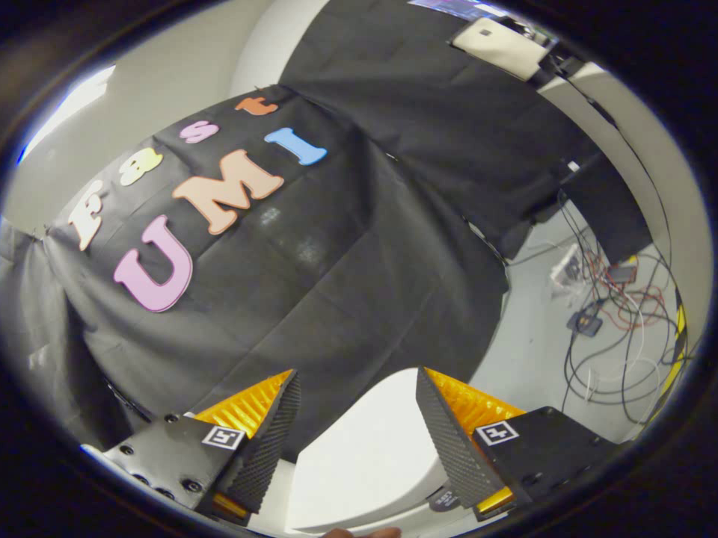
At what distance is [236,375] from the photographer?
57.6 cm

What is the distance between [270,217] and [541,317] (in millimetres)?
982

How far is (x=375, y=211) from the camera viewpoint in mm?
913

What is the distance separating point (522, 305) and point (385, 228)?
63.4 centimetres

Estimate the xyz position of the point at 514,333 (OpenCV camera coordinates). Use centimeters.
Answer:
(54.5, 25.3, 70.3)

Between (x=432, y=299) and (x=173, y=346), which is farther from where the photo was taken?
(x=432, y=299)

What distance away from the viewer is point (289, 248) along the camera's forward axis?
29.85 inches

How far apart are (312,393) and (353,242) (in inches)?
22.59

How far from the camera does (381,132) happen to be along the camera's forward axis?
1001 mm

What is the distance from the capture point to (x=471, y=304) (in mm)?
868

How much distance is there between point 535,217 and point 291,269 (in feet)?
3.776

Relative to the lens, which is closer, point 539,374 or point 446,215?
point 539,374

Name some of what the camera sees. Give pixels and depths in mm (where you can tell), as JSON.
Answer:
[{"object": "floor", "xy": [526, 351], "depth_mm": 583}, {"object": "toilet lid", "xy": [366, 456]}]

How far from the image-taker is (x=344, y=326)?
719mm

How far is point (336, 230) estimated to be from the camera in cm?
82.8

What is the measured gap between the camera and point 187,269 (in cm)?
63.8

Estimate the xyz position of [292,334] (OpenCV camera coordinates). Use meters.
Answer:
(-0.193, 0.216, 0.669)

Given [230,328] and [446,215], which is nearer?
[230,328]
